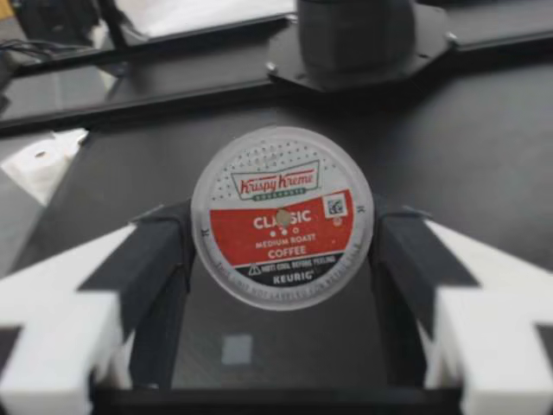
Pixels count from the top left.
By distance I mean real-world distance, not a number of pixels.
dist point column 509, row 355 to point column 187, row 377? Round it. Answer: About 32 centimetres.
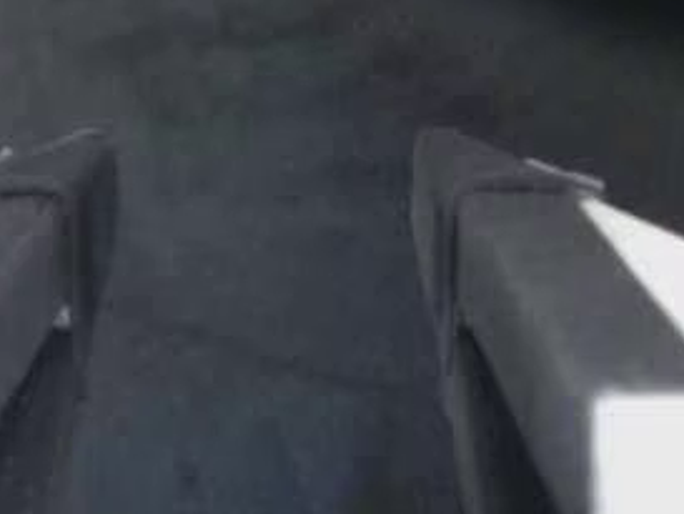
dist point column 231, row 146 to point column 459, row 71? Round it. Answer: About 5 centimetres.
